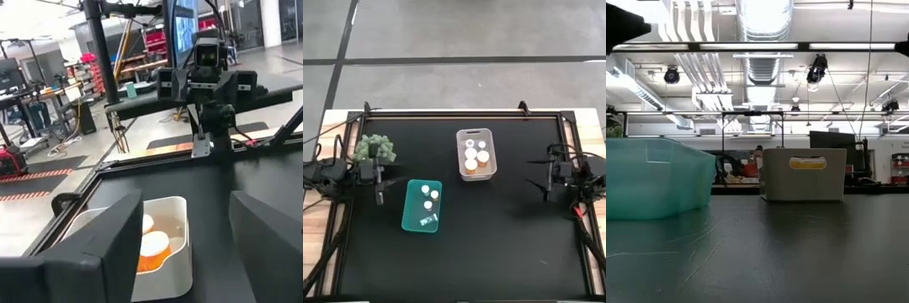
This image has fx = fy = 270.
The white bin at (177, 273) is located 28 centimetres from the end effector's fingertips.
